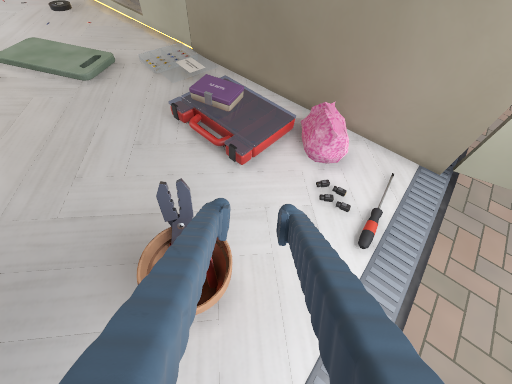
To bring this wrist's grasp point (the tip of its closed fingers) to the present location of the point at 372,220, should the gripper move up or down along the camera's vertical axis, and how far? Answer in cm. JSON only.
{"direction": "down", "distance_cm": 3.1}

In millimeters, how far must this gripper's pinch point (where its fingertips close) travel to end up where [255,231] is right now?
251

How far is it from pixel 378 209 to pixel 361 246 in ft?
0.369

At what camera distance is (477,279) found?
40.91 inches

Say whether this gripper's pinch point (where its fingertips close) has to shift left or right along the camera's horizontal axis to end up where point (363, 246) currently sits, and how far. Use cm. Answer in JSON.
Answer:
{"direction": "right", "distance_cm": 24.0}

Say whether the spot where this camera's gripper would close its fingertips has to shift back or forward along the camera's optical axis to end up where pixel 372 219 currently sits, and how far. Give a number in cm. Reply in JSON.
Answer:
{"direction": "forward", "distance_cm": 25.9}

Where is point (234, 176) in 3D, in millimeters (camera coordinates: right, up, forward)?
(-58, 42, 639)

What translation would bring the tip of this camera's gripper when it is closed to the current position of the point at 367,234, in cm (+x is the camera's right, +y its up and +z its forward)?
(25.3, -5.9, 23.1)

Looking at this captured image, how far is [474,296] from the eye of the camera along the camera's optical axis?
0.994 meters

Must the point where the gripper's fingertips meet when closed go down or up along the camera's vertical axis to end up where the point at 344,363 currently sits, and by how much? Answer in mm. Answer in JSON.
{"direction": "down", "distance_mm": 22}

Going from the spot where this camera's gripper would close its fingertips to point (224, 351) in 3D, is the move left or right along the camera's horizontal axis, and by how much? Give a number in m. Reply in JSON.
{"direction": "left", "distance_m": 0.051}

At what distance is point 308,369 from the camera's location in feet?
1.314

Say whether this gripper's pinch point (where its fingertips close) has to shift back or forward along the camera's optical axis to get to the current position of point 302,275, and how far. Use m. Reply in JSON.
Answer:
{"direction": "back", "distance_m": 0.136}

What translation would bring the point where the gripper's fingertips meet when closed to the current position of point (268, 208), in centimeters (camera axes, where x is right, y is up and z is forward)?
(3.4, -0.4, 28.5)

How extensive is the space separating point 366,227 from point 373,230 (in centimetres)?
1.6

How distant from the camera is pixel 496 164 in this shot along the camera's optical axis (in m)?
0.609

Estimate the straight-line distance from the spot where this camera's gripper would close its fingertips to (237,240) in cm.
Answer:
24.3

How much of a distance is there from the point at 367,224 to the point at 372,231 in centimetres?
2.1

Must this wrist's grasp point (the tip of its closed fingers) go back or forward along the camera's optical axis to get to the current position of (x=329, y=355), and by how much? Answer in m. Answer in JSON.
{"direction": "back", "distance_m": 0.203}

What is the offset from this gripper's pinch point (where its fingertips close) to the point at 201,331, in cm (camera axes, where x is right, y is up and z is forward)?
(-9.4, -21.2, 12.1)
